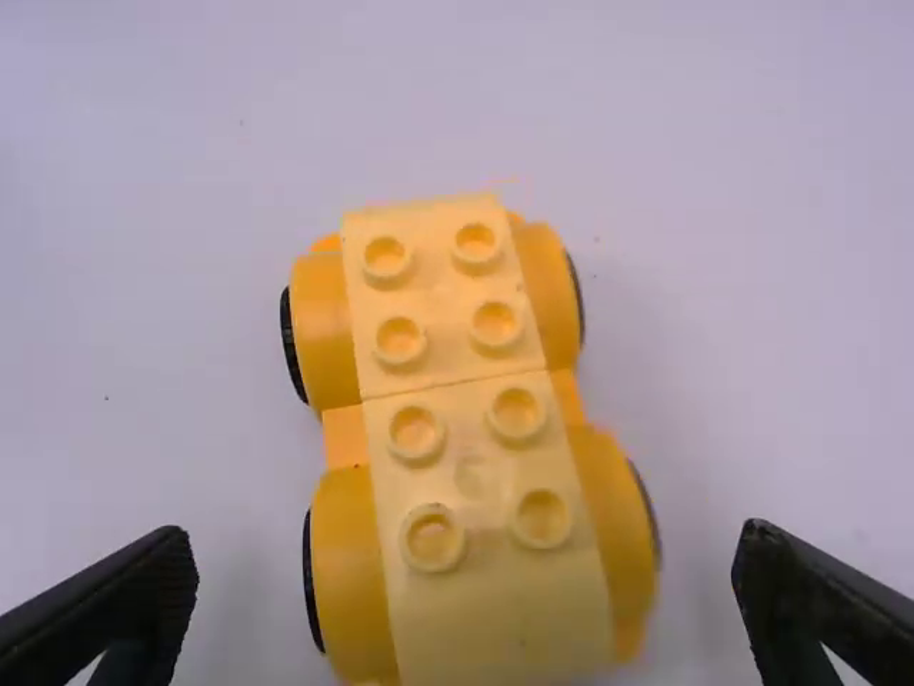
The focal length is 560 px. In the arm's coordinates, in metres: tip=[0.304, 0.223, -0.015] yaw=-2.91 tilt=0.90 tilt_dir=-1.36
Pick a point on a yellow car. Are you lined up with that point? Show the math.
Yellow car: at (470, 473)
Spot straight below the gripper: (462, 555)
Offset right in the image ≈ 0.001 m
Offset up in the image ≈ 0.010 m
Image right, in the arm's axes = (cos(yaw), sin(yaw)) = (cos(-2.91), sin(-2.91)) = (-0.973, -0.230)
Image up, in the arm's axes = (-sin(yaw), cos(yaw)) = (0.230, -0.973)
Move = offset right × image right + offset up × image up = 0.001 × (-0.973, -0.230) + 0.010 × (0.230, -0.973) = (0.001, -0.010) m
Target = tip + move = (0.304, 0.223) + (0.001, -0.010) = (0.305, 0.213) m
Distance to move = √(0.001² + (-0.010)²) = 0.010 m
Lined up (within 0.02 m)? 0.010 < 0.02, so yes
